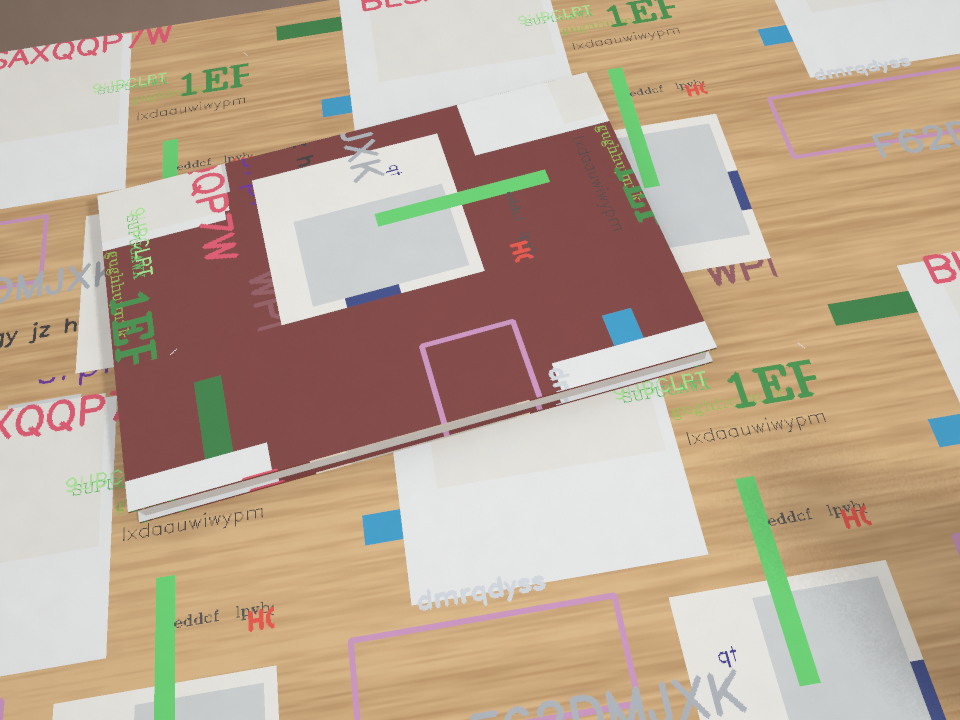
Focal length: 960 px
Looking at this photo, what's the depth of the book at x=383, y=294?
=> 301mm
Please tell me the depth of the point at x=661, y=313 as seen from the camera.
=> 291mm
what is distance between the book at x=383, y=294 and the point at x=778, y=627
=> 150mm
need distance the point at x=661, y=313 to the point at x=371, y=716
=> 142mm
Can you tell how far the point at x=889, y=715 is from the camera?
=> 240mm
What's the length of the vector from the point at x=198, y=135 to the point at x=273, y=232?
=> 65mm
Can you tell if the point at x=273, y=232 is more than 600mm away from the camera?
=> no
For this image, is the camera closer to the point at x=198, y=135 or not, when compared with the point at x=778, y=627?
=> no
